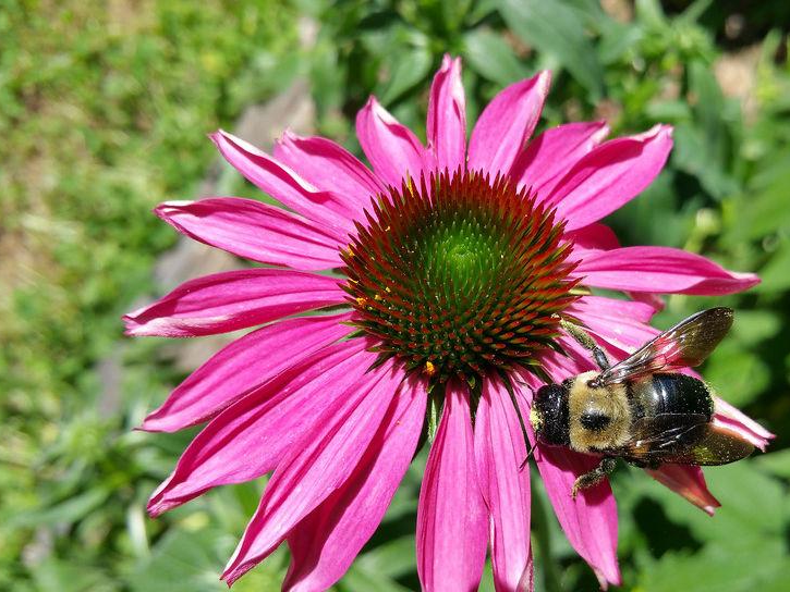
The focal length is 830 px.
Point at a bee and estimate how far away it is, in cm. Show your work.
Position in the image: (640, 405)
Edges: (535, 433), (709, 384)
Size in pixels = sqrt((709 - 535)**2 + (433 - 384)**2) = 181 px
Physical size ~ 2.3 cm
Distance from the camera = focal length * physical size / size in pixels = 830 * 2.3 / 181 = 10.5 cm
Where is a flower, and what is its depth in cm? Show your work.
Position in the image: (417, 331)
Edges: (150, 514), (667, 149)
Size in pixels = sqrt((667 - 150)**2 + (514 - 149)**2) = 633 px
Physical size ~ 8.6 cm
Distance from the camera = focal length * physical size / size in pixels = 830 * 8.6 / 633 = 11.3 cm
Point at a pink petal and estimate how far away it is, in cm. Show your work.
Position in the image: (233, 304)
Edges: (124, 321), (338, 283)
Size in pixels = sqrt((338 - 124)**2 + (321 - 283)**2) = 217 px
Physical size ~ 2.8 cm
Distance from the camera = focal length * physical size / size in pixels = 830 * 2.8 / 217 = 10.7 cm
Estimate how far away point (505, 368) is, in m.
0.117
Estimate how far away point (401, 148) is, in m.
0.124
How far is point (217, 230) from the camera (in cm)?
11.0
